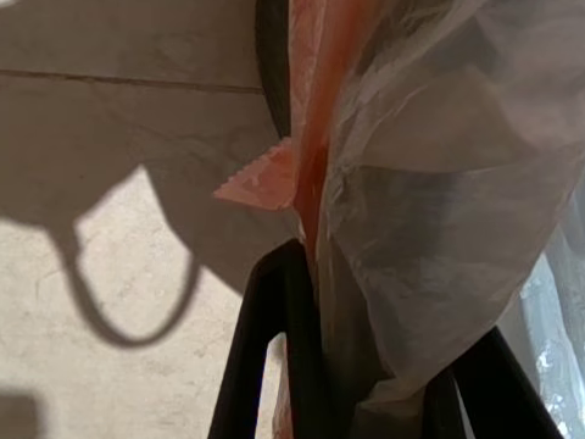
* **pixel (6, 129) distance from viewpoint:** 365 mm.
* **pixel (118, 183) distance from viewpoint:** 384 mm.
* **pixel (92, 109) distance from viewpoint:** 368 mm.
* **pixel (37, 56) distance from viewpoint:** 357 mm.
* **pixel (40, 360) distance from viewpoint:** 412 mm.
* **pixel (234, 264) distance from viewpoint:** 412 mm.
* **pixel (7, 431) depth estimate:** 424 mm.
